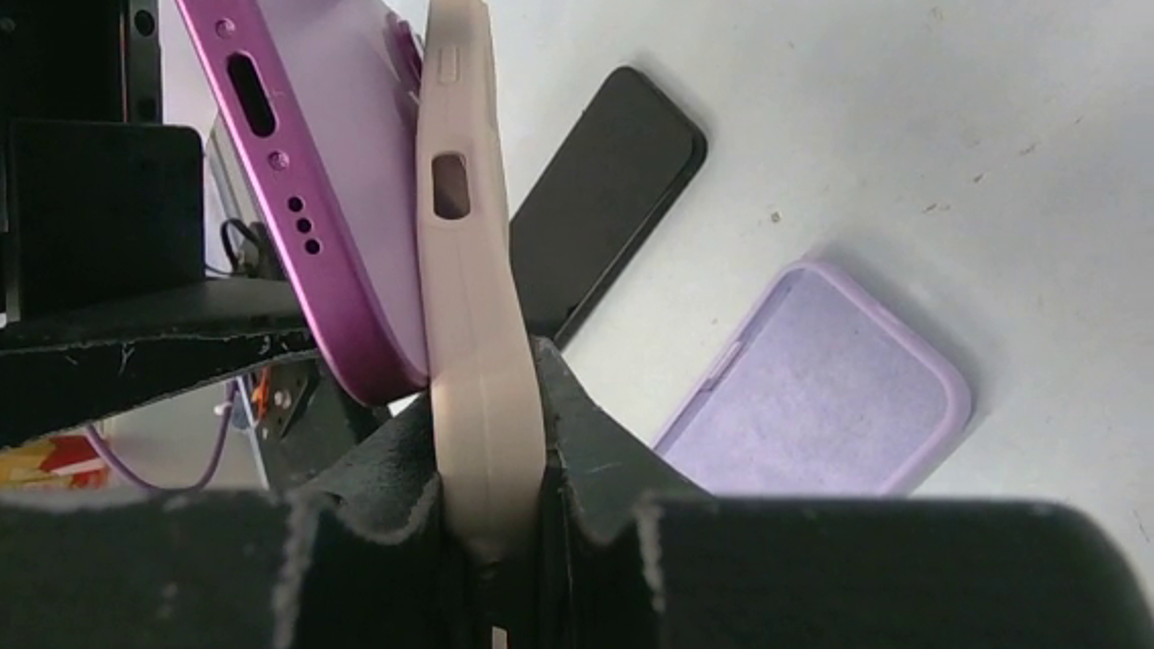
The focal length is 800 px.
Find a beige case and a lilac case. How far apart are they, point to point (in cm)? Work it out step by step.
Beige case: pixel (491, 454), depth ~ 8.4 cm
Lilac case: pixel (825, 399), depth ~ 27.0 cm
Difference across the image ~ 11.2 cm
Depth difference = 27.0 - 8.4 = 18.6 cm
Distance = sqrt(difference across the image**2 + depth difference**2) = sqrt(11.2**2 + 18.6**2) = 21.7 cm
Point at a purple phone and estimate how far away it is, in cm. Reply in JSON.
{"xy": [296, 39], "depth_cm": 8.9}
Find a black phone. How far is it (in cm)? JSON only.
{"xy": [631, 155], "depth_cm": 35.1}
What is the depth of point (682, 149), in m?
0.33
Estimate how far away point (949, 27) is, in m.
0.26
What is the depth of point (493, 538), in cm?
8.4
